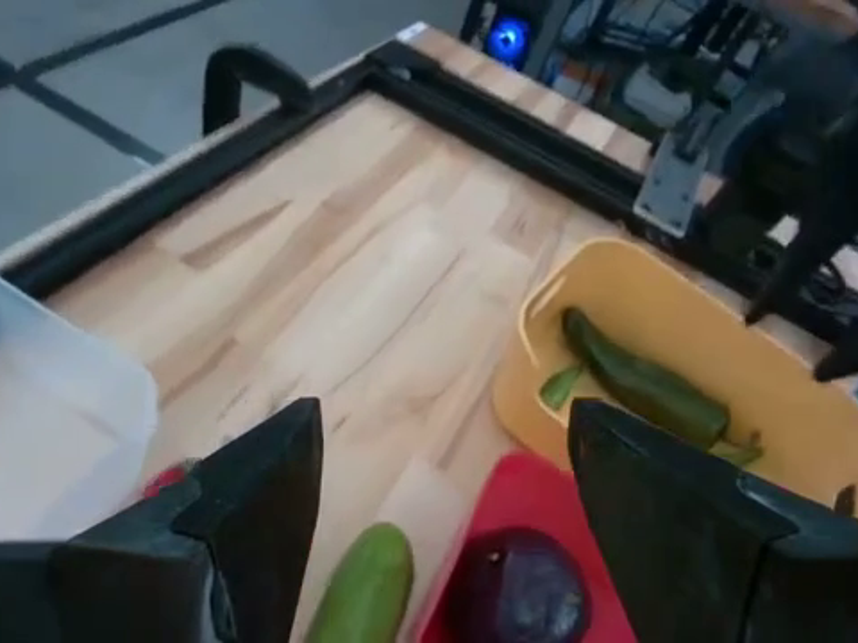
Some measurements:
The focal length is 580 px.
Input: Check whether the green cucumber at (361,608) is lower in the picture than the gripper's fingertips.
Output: Yes.
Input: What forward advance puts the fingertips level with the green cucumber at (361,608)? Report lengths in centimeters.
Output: For the fingertips to be even with the green cucumber at (361,608), the arm must advance 8.9 cm.
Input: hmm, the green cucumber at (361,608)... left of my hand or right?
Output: To grasp the green cucumber at (361,608), the jaws have to slide left.
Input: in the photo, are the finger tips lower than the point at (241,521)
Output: No.
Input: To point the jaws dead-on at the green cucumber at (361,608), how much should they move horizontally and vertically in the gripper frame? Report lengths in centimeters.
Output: To center the green cucumber at (361,608) on the tool axis, the gripper moves 2.4 cm left and 13.6 cm down.
